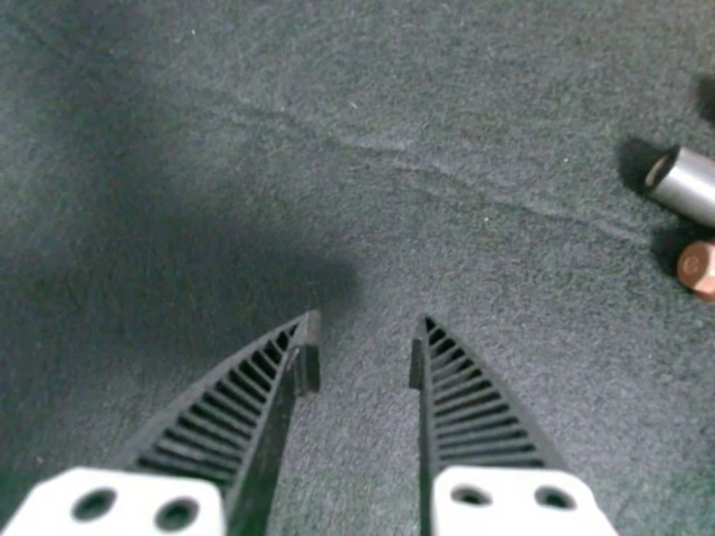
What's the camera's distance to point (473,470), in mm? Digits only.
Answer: 78
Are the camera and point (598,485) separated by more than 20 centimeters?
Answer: No.
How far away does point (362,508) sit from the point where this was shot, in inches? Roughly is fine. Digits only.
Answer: 6
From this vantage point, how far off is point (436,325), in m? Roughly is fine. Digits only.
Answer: 0.12
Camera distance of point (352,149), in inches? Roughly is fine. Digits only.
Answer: 6
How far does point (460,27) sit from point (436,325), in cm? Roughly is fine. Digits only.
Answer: 11
